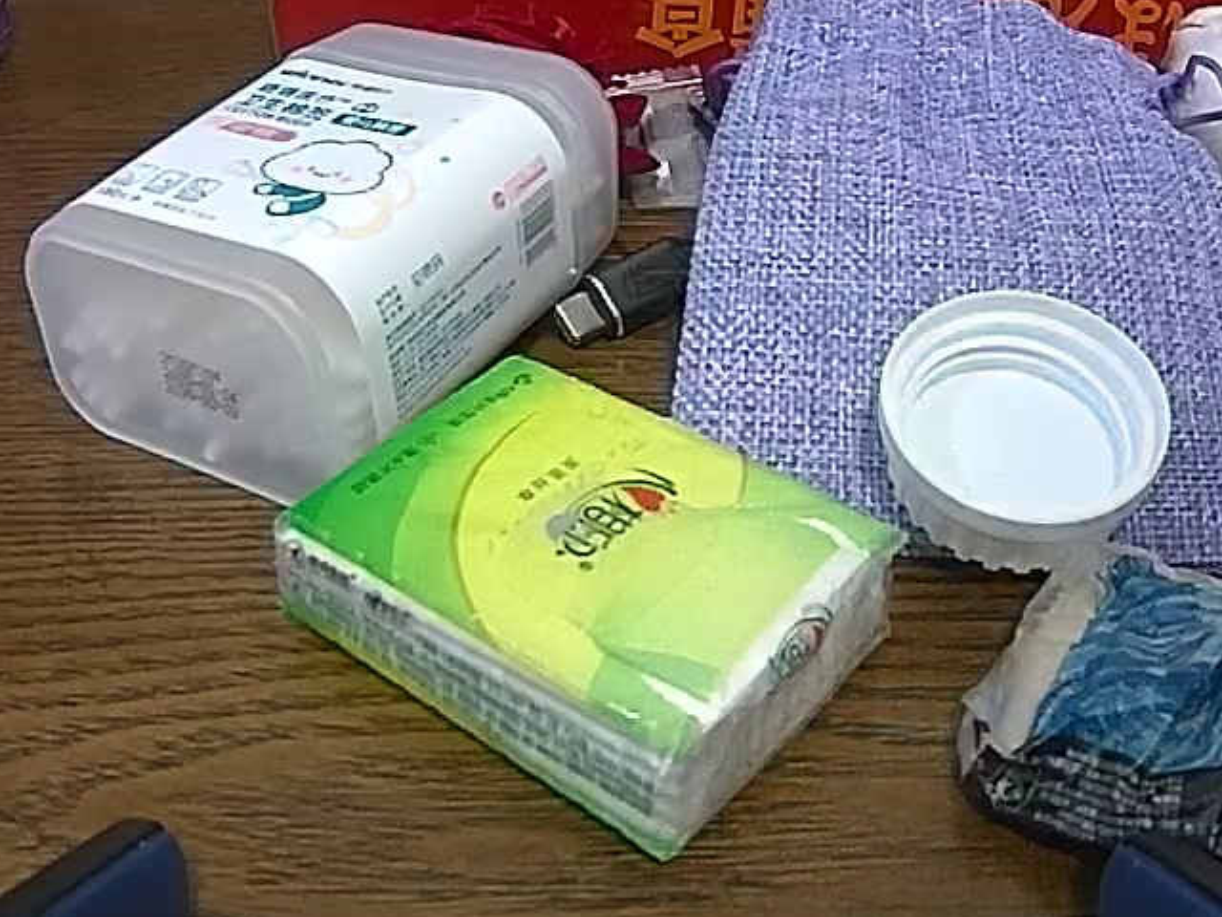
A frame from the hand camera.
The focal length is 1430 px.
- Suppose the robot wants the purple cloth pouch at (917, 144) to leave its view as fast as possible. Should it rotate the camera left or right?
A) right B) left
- B
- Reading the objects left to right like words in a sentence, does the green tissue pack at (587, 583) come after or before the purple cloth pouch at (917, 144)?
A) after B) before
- B
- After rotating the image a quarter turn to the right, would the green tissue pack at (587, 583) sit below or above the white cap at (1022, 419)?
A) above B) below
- A
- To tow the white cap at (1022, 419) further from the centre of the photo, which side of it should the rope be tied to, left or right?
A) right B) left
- A
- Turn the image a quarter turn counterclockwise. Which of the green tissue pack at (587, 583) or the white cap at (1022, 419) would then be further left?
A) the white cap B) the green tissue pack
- A
